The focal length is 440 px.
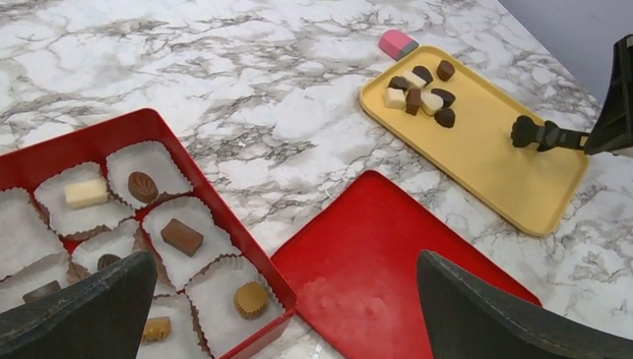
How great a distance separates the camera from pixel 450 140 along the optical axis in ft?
2.005

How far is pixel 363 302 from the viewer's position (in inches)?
16.91

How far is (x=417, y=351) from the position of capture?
0.413m

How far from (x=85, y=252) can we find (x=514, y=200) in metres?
0.500

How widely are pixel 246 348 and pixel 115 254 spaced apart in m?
0.151

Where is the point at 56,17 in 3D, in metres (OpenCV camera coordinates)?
(-0.335, -0.208, 0.566)

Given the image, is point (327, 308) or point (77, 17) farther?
point (77, 17)

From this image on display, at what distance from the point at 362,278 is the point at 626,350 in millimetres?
388

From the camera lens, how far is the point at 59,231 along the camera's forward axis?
38.0 cm

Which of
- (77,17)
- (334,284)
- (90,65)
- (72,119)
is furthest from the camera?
(77,17)

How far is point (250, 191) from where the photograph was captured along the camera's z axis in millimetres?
479

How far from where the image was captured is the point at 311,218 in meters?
0.479

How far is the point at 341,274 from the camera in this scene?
44.2 centimetres

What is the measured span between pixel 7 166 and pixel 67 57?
0.211m

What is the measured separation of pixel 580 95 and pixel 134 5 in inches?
29.09

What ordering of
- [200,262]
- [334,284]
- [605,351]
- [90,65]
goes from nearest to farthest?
[605,351]
[200,262]
[334,284]
[90,65]

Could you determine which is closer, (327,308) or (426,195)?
(327,308)

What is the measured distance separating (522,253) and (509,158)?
0.154 meters

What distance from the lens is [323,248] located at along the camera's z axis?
0.456 meters

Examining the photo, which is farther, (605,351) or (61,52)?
(61,52)

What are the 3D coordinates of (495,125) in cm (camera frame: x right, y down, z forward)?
(26.3, -7.9, 65.7)

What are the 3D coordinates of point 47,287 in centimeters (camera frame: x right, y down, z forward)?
(-22.1, 8.8, 34.8)

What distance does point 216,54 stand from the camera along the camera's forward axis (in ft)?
1.972
